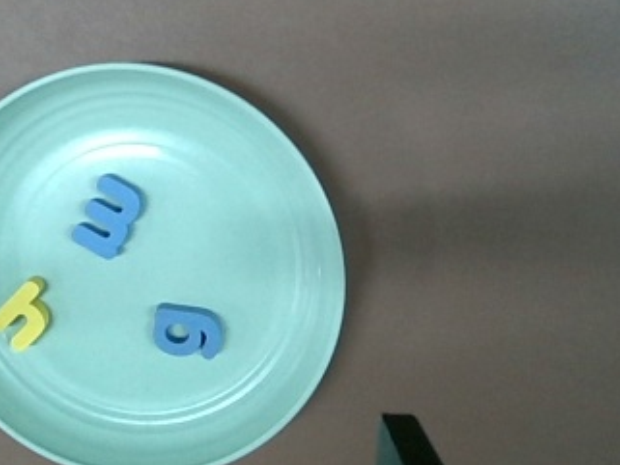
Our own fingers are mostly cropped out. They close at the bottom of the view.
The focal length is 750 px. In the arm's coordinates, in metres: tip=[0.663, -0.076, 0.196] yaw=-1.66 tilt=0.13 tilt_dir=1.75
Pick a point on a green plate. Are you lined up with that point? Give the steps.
Green plate: pixel (234, 238)
Spot straight below the gripper: (233, 248)
Error right in the picture ≈ 0.001 m
Error up in the picture ≈ 0.005 m
Picture right, in the arm's axes = (cos(yaw), sin(yaw)) = (cos(-1.66), sin(-1.66)) = (-0.089, -0.996)
Picture up, in the arm's axes = (-sin(yaw), cos(yaw)) = (0.996, -0.089)
Move = error right × picture right + error up × picture up = 0.001 × (-0.089, -0.996) + 0.005 × (0.996, -0.089) = (0.005, -0.001) m
Target = tip + move = (0.663, -0.076) + (0.005, -0.001) = (0.668, -0.077) m
Length of the move = √(0.005² + (-0.001)²) = 0.005 m
Lined up (within 0.02 m)? 0.005 < 0.02, so yes
